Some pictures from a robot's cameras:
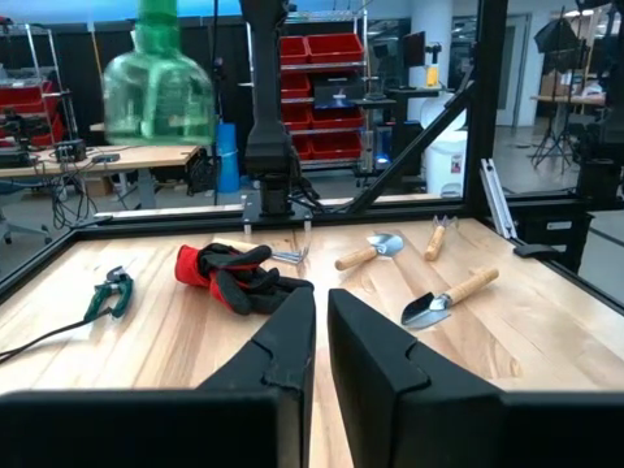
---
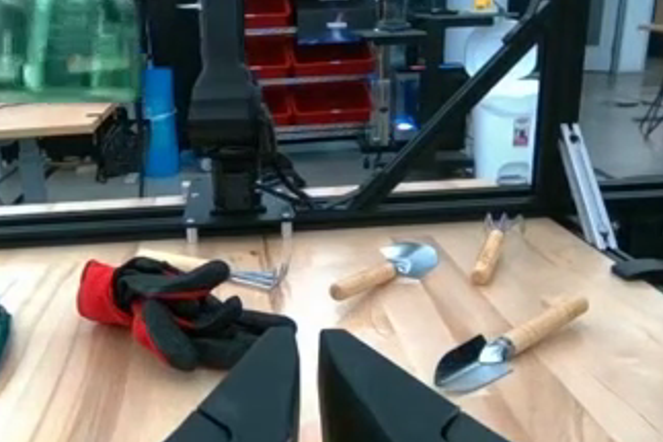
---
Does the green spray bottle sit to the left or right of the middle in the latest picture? Left.
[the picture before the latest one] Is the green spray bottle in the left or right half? Left.
